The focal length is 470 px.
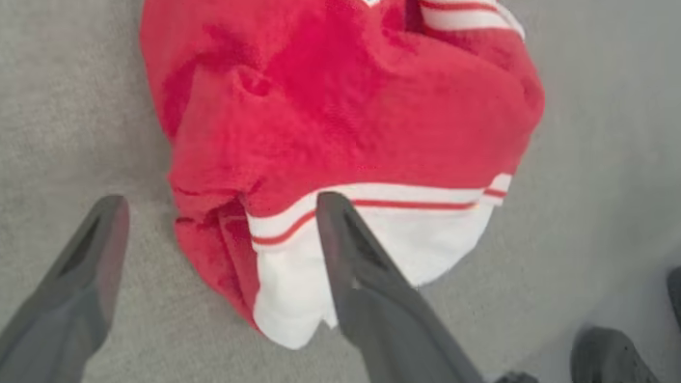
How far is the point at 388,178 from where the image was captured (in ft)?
0.67

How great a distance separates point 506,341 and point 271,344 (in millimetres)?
166

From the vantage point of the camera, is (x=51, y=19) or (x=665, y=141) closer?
(x=51, y=19)

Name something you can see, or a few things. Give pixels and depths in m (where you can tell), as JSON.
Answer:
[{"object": "floor", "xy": [644, 290]}, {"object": "garment", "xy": [329, 83], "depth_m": 0.178}]

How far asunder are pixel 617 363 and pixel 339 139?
0.81m

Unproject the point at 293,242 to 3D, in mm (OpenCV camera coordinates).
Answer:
(-18, 20, 188)

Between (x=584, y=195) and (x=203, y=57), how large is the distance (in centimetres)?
32.6

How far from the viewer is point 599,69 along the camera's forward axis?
43.8 cm

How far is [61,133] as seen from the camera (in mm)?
189

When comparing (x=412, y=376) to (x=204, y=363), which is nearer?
(x=412, y=376)

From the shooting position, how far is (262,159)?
166 millimetres

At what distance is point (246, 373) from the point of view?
231 millimetres

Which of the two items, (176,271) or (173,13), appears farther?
(176,271)

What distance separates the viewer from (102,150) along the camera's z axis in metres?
0.20

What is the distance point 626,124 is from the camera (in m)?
0.45

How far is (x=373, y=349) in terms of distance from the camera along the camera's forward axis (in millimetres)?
81

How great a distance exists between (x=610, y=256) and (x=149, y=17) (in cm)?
37.3

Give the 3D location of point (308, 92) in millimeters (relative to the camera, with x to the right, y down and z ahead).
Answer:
(-12, -37, 178)
